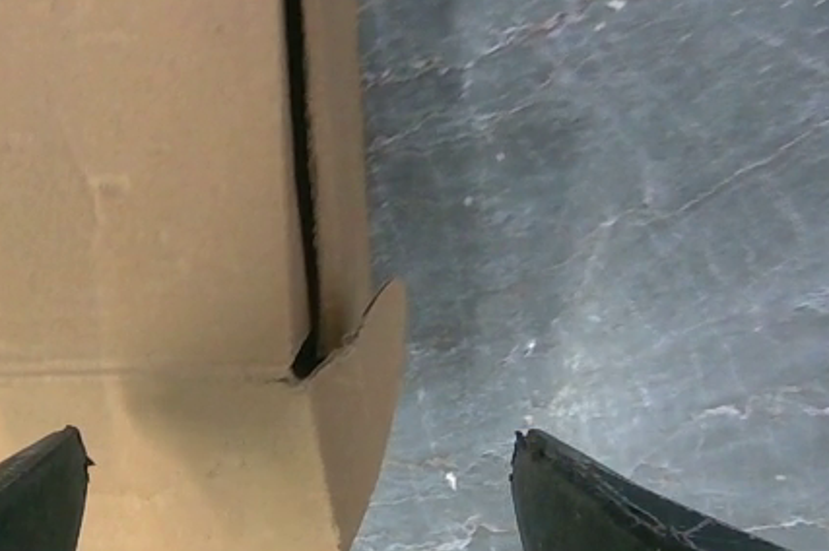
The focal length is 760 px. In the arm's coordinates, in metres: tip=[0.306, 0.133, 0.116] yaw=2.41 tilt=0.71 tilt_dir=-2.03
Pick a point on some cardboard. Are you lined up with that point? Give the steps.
Cardboard: at (26, 169)
Spot straight below the gripper: (305, 436)
Error right in the image: about -0.064 m
Error up in the image: about 0.054 m
Image right, in the arm's axes = (cos(yaw), sin(yaw)) = (cos(2.41), sin(2.41)) = (-0.744, 0.668)
Image up, in the arm's axes = (-sin(yaw), cos(yaw)) = (-0.668, -0.744)
Move = error right * image right + error up * image up = -0.064 * (-0.744, 0.668) + 0.054 * (-0.668, -0.744) = (0.012, -0.083) m
New position = tip + move = (0.306, 0.133) + (0.012, -0.083) = (0.318, 0.050) m
Distance to move = sqrt(0.012^2 + (-0.083)^2) = 0.084 m
Lined up (within 0.02 m)? 0.084 >= 0.02, so no
